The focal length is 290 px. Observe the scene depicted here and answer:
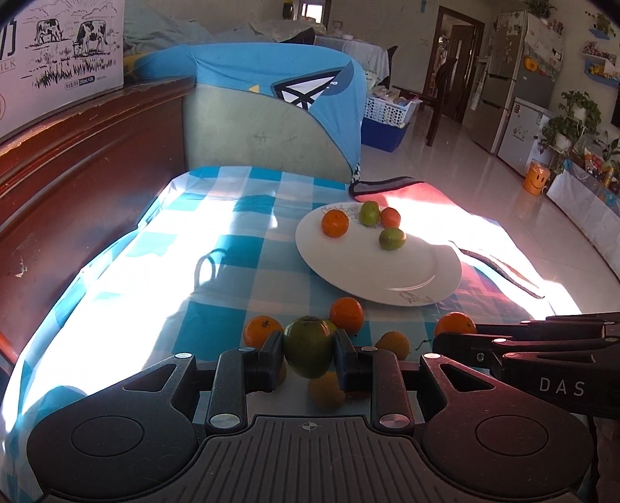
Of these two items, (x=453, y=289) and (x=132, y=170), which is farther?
(x=132, y=170)

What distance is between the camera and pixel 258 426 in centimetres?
5.8

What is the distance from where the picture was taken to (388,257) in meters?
0.330

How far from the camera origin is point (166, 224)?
35.0cm

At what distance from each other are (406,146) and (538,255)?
49.03 inches

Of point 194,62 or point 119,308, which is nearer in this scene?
point 119,308

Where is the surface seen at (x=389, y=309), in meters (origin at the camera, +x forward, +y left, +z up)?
(0.272, -0.076, -0.041)

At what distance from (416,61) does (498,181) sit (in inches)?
120.85

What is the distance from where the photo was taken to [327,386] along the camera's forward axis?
0.186 m

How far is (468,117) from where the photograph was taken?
302.0 cm

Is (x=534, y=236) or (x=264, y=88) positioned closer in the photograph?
(x=264, y=88)

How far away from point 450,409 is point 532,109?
299.4cm

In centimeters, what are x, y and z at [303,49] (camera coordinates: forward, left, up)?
(36.6, 1.1, 34.8)

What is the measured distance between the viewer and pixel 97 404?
55 millimetres

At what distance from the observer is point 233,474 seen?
0.142ft

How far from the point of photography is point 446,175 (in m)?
1.621

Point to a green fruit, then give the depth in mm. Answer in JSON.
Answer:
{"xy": [307, 352], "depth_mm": 132}

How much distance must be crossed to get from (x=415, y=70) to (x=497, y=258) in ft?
15.394
